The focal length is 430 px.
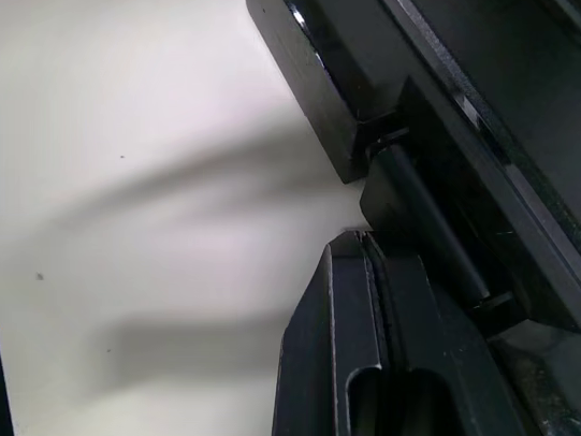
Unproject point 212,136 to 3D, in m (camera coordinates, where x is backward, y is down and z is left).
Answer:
(-0.114, -0.022, 0.021)

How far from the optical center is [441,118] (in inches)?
2.89

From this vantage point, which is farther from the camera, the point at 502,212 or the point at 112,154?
the point at 112,154

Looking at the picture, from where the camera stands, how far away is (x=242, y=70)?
121 millimetres

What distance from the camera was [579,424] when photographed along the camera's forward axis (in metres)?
0.064

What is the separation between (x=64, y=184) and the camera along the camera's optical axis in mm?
112

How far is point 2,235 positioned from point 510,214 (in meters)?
0.117

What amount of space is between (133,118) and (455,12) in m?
0.085

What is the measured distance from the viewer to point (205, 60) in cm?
12.3

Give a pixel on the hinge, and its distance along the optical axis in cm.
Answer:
(435, 231), 7.4 cm

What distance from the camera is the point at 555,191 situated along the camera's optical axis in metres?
0.066

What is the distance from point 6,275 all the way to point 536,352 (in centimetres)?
11.7

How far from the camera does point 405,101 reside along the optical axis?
0.254 feet

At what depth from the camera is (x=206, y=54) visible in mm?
124

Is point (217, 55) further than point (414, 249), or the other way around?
point (217, 55)

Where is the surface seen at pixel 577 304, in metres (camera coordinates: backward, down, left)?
(-0.062, 0.013, -0.043)

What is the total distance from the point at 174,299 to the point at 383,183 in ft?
0.182

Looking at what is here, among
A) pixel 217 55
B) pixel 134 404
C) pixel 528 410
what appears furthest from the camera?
pixel 217 55
